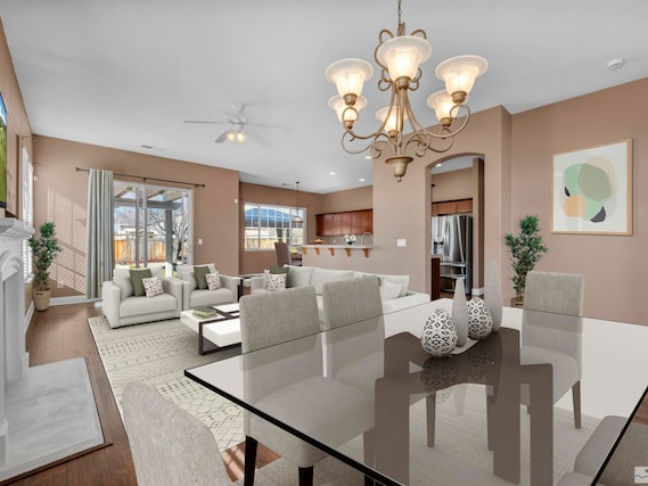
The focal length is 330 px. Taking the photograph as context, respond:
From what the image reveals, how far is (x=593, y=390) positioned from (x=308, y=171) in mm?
7153

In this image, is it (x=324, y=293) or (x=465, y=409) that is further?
(x=324, y=293)

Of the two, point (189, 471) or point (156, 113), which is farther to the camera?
point (156, 113)

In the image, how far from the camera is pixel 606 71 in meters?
3.12

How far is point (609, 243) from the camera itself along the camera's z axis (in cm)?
348

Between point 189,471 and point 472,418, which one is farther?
point 472,418

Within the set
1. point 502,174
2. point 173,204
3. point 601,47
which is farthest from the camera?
point 173,204

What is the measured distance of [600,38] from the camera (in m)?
2.63

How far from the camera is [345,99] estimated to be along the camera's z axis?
6.82 ft

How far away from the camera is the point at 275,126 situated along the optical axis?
4.85m

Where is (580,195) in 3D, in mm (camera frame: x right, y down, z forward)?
(2987, -558, 3656)

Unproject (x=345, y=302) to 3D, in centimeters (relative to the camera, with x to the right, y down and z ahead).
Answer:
(14, 37, 205)

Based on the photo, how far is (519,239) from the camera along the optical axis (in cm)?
381

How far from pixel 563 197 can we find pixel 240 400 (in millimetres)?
4263

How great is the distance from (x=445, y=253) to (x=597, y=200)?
129 inches

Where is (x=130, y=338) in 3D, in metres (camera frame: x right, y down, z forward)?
(-2.18, 1.08, 3.80)

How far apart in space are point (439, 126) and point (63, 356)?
5.24 meters

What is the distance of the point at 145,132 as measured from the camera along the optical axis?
528cm

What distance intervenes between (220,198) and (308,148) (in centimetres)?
287

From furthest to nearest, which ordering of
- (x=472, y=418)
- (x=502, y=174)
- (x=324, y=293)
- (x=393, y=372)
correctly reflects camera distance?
(x=502, y=174)
(x=324, y=293)
(x=393, y=372)
(x=472, y=418)

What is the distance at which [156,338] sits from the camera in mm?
3800

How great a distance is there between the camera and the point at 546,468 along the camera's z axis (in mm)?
807

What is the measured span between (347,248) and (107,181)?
450 centimetres
